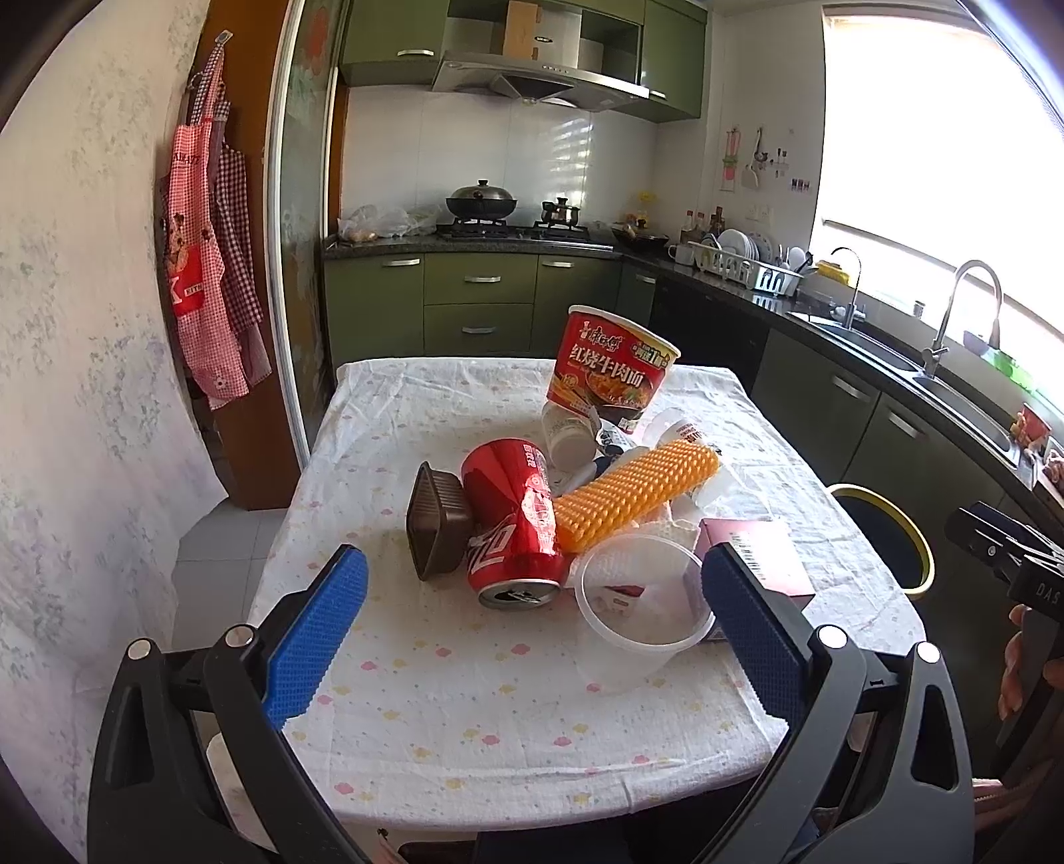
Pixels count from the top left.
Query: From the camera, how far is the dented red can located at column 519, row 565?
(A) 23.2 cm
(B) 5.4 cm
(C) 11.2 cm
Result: A
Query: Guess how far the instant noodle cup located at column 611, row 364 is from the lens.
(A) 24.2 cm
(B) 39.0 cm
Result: B
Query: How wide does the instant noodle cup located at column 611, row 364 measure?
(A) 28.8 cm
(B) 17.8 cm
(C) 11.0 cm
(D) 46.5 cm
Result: C
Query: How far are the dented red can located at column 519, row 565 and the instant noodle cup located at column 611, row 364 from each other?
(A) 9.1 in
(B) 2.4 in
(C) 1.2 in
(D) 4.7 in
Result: A
